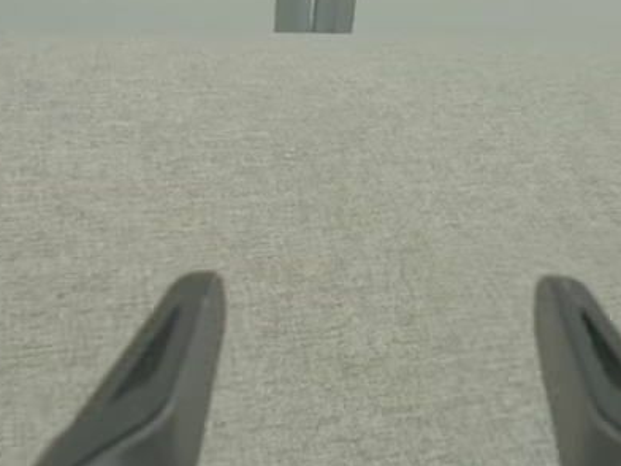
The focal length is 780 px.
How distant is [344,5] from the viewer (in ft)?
2.38

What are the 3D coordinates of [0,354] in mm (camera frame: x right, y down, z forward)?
(-80, 32, 204)

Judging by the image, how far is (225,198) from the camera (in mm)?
266

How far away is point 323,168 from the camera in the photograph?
11.25 inches

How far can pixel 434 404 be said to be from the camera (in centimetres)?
20.1

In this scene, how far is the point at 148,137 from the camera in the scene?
29.6 centimetres

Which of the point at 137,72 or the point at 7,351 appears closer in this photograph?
the point at 7,351

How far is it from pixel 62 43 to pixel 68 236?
164 mm

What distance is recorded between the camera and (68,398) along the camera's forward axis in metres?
0.19

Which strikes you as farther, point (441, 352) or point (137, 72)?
point (137, 72)

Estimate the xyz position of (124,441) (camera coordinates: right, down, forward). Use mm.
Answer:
(-19, 21, 78)

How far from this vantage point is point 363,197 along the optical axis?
0.27m

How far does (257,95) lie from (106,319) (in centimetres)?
15.0

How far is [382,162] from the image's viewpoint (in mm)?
293

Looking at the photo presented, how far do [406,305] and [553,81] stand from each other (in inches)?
7.76

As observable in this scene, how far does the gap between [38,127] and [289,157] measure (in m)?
0.10

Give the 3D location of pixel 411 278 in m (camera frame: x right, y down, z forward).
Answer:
(0.032, 0.014, 0.240)

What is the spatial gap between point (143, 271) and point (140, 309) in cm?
1.7

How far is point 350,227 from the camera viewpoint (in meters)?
0.26

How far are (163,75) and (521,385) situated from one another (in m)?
0.22
